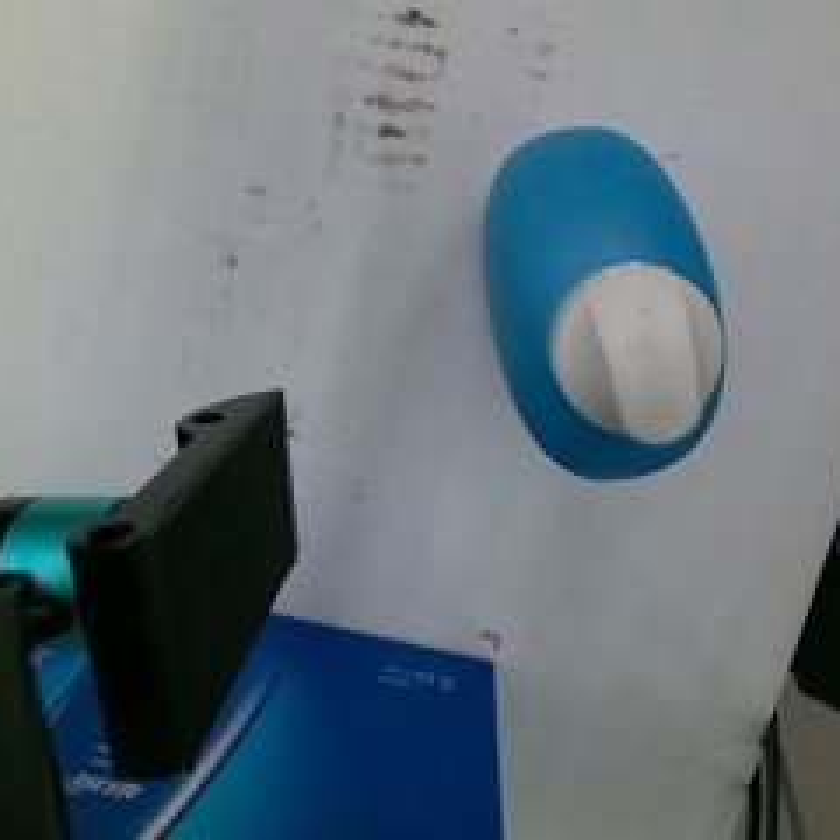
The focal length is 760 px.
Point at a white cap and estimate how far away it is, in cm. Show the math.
Pixel: (635, 334)
Opposite edges: (557, 314), (716, 387)
Apparent size = √((716 - 557)² + (387 - 314)²) = 175 px
Physical size ≈ 3.4 cm
Distance = focal length × physical size / apparent size = 760 × 3.4 / 175 = 14.8 cm
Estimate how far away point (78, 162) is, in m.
0.31
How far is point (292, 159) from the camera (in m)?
0.32
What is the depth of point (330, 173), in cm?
31.7
